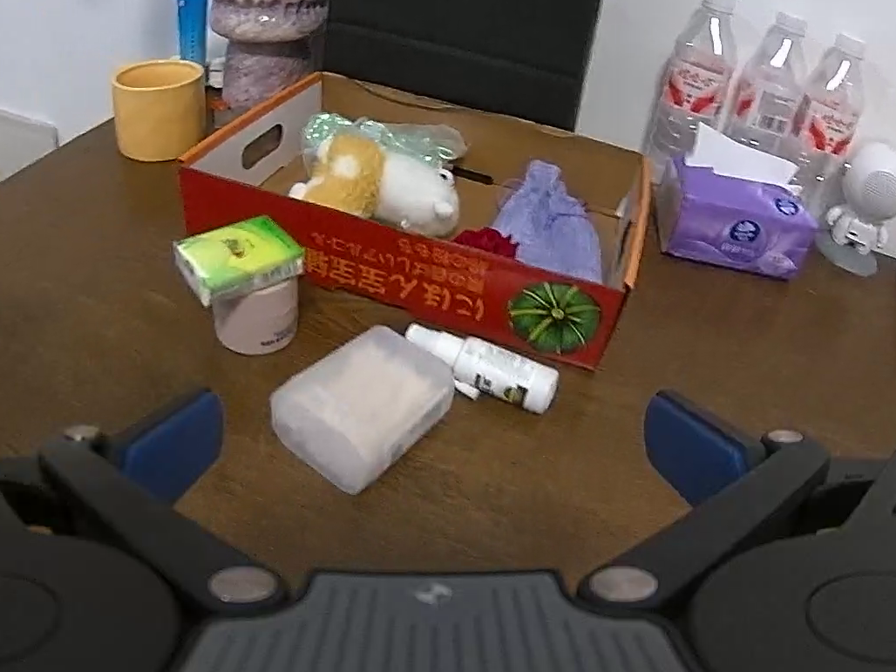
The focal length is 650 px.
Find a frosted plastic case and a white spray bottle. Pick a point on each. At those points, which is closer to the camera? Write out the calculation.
Frosted plastic case: at (361, 405), depth ≈ 32.1 cm
White spray bottle: at (487, 366), depth ≈ 38.4 cm
Compare the depths: 32.1 < 38.4
Closer to the camera: frosted plastic case
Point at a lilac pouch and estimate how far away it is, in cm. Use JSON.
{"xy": [545, 217], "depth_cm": 54.0}
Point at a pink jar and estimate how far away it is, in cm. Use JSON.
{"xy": [256, 318], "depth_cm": 38.2}
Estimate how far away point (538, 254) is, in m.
0.51
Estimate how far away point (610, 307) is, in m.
0.39
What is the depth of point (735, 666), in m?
0.04
